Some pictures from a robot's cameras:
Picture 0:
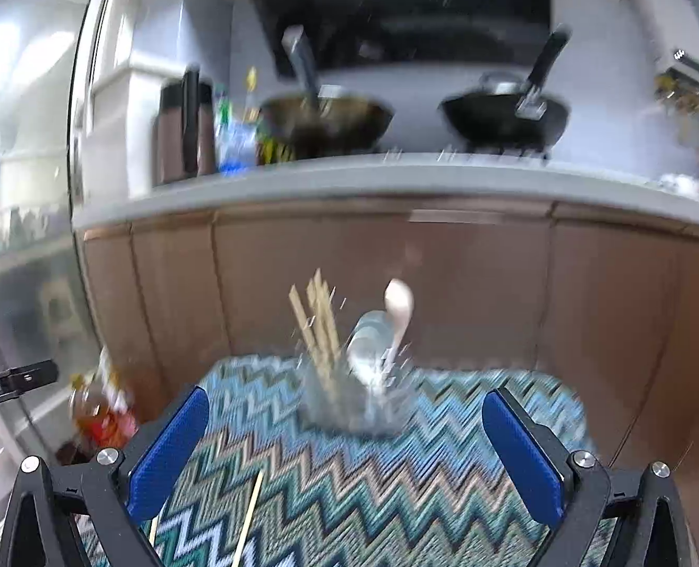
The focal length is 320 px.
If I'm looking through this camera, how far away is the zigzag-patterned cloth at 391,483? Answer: 30.4 cm
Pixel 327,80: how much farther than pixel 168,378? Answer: 22.2 cm
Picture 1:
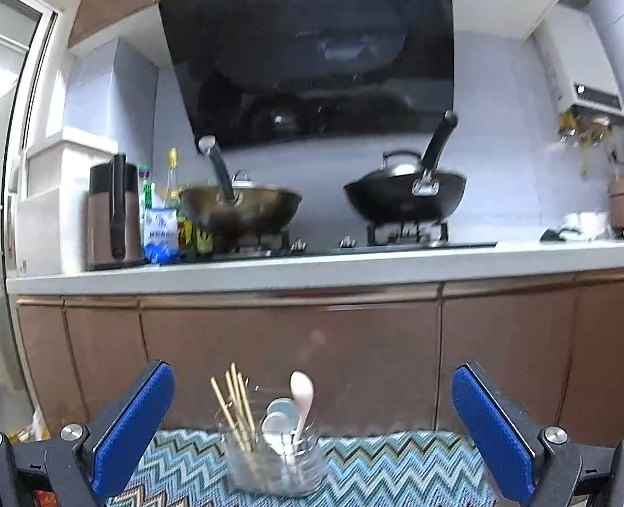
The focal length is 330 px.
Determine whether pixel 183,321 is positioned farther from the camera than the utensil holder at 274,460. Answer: Yep
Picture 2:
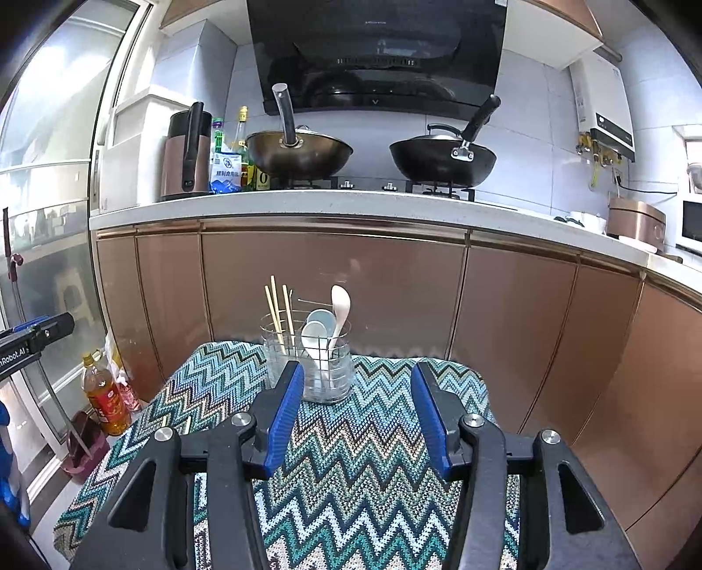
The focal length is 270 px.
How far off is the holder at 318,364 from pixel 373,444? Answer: 14.8 cm
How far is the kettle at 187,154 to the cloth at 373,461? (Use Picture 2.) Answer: 74.4 cm
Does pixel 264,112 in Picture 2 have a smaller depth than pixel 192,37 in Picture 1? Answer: Nope
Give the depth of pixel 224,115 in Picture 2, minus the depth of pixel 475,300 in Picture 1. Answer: 42.3 cm
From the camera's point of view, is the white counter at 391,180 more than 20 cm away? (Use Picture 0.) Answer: Yep
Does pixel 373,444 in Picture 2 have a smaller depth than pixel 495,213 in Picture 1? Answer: Yep
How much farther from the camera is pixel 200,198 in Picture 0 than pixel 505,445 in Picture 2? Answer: 46.3 cm
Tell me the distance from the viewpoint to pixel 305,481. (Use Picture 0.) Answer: 31.3 cm
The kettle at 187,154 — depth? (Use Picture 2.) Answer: 49.5 cm
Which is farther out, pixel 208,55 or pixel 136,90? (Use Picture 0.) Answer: Pixel 208,55
